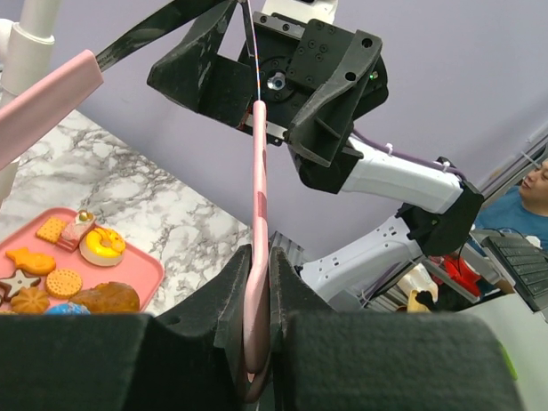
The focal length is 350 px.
measured depth of pixel <208, 138>	83.9 centimeters
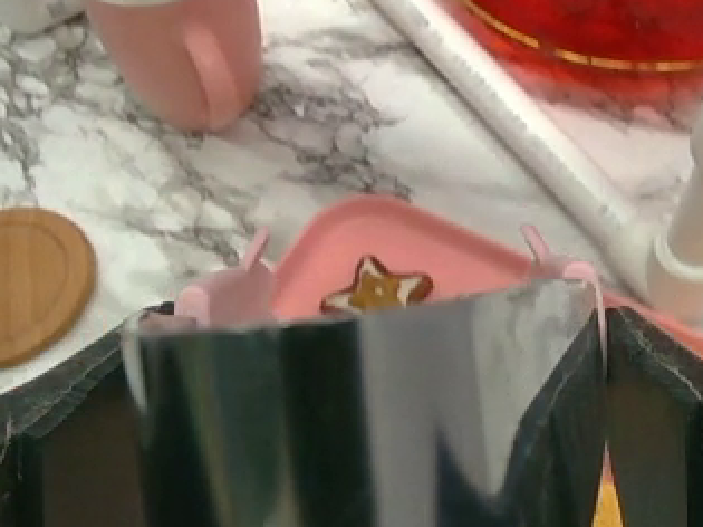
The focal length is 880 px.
measured depth of pixel <110, 257>	44.5 centimeters
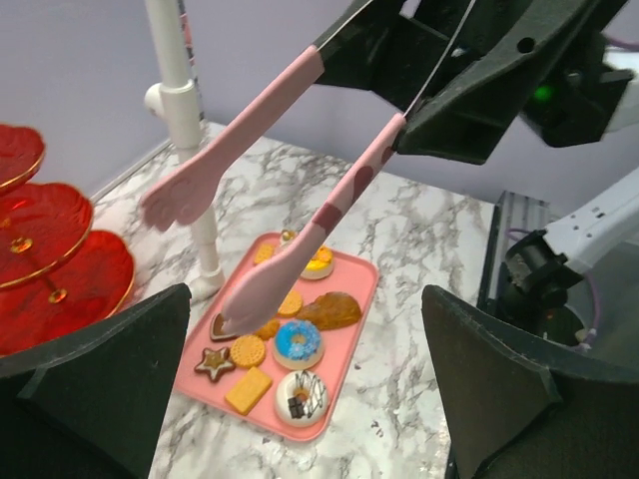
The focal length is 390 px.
measured depth of pixel <110, 291>	60.0 centimeters
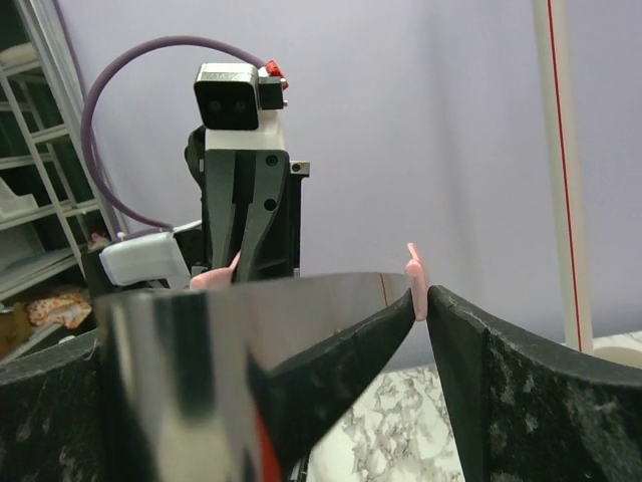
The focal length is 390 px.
measured depth of pixel <98, 135>	73.8 centimeters
